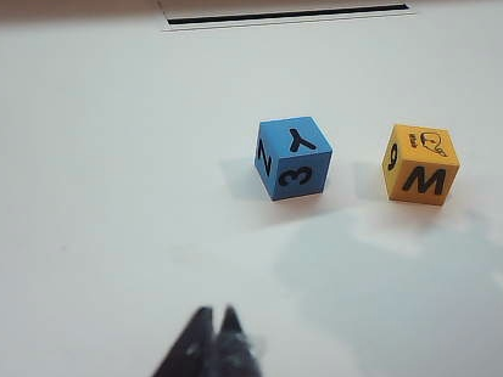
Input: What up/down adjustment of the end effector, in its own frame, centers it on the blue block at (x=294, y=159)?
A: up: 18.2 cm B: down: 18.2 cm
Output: B: down: 18.2 cm
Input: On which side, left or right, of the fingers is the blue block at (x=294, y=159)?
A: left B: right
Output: B: right
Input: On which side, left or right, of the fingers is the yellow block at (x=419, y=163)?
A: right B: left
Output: A: right
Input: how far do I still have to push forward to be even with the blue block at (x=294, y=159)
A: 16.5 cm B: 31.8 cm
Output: B: 31.8 cm
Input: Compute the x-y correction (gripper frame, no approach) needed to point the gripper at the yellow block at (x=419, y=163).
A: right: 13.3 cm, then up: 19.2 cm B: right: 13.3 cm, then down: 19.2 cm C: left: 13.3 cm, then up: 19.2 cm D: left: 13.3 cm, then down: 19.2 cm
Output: B: right: 13.3 cm, then down: 19.2 cm
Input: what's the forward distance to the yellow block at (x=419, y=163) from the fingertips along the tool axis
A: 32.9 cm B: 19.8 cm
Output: A: 32.9 cm
